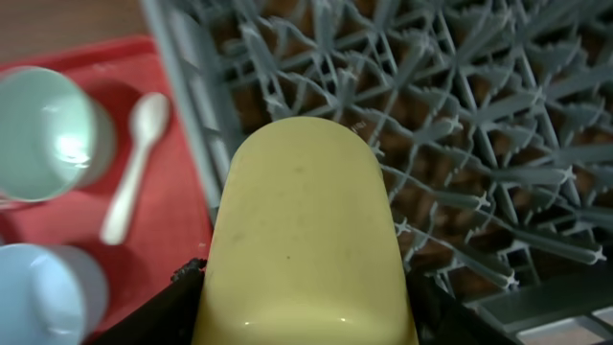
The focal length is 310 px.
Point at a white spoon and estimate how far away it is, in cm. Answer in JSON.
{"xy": [149, 115], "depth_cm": 29.9}
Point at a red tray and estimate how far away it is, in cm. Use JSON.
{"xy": [113, 67], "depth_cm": 31.7}
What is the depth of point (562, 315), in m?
0.219
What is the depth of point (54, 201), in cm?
31.9
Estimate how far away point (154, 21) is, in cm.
21.2
